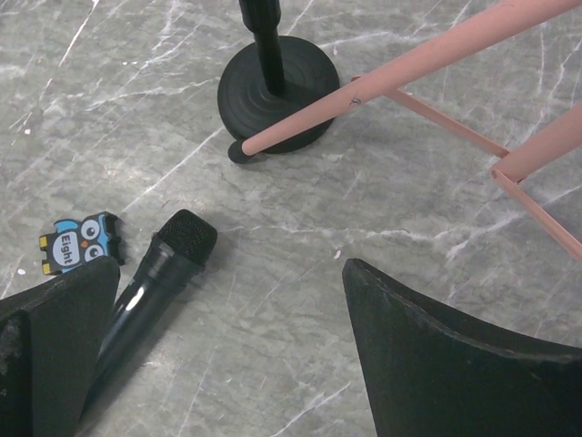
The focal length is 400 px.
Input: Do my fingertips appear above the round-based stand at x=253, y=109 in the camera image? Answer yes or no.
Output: no
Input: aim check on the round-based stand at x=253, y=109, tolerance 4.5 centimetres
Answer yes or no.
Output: no
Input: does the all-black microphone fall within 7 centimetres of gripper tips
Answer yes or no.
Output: no
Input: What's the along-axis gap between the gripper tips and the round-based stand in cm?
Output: 21.2 centimetres
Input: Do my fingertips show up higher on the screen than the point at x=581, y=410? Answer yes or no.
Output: yes
